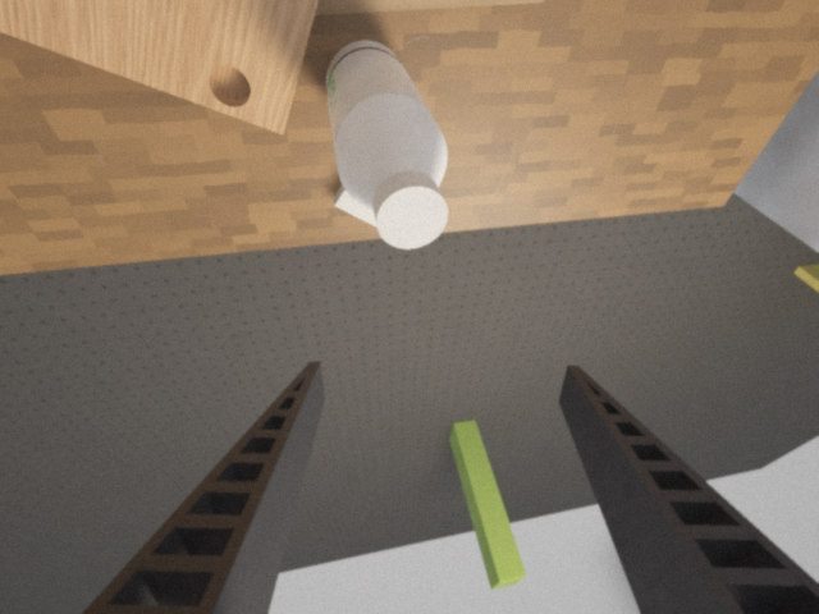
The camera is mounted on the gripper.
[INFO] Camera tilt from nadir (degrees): 48
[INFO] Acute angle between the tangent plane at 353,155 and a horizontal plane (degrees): 65
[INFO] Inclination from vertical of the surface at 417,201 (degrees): 90
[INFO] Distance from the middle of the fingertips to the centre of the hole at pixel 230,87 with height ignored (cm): 9
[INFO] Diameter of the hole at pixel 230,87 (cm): 2
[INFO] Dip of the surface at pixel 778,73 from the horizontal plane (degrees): 0
